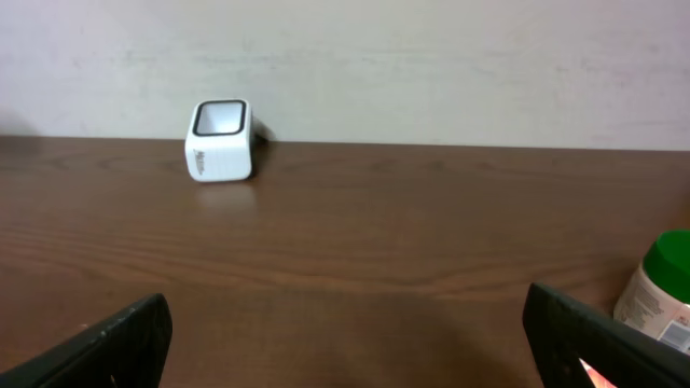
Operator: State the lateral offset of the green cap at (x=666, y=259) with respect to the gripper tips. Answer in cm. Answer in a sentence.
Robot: The horizontal offset in the image from the tool tip to the green cap at (x=666, y=259) is 22.6 cm right.
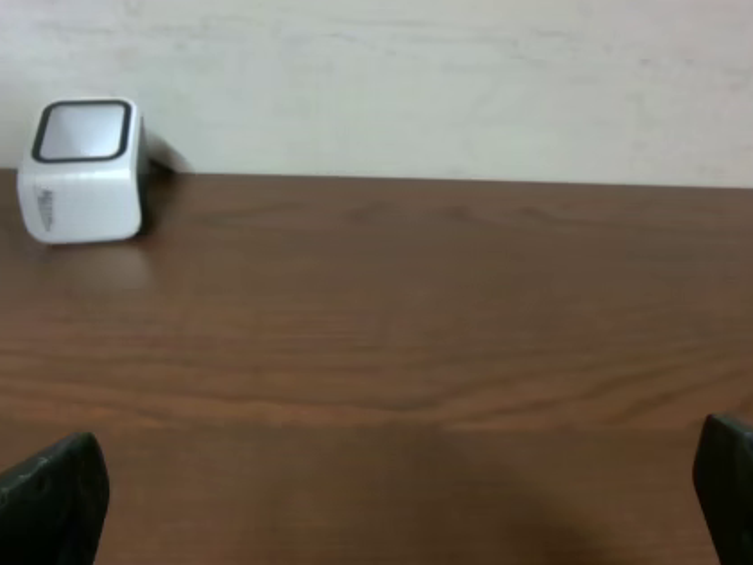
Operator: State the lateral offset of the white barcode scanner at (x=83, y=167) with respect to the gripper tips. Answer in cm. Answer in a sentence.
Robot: The horizontal offset in the image from the tool tip to the white barcode scanner at (x=83, y=167) is 24.3 cm left.
